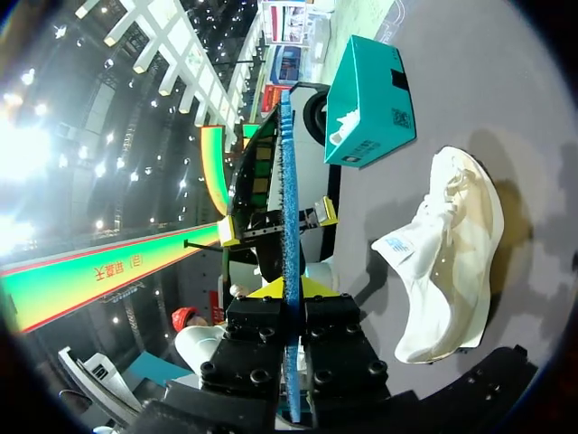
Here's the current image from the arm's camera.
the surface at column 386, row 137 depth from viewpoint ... 14.6 in
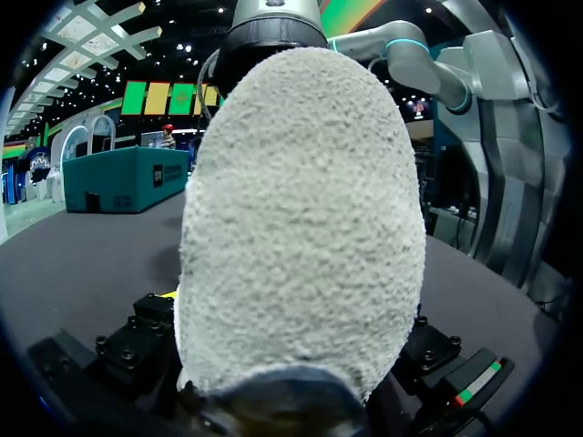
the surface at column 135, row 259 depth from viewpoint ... 6.7 in
